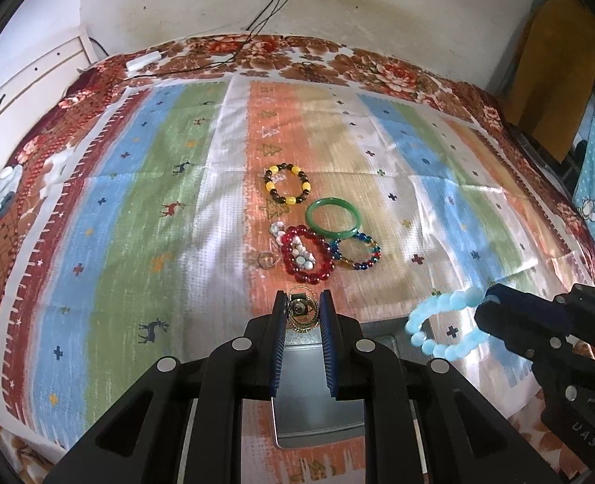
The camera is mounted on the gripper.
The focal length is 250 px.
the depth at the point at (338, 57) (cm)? 73.7
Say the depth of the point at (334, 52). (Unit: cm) 73.8
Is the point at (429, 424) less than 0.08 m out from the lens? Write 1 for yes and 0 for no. 1
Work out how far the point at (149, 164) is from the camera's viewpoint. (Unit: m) 0.340
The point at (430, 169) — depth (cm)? 44.8
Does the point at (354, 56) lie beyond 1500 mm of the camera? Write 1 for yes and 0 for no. 0
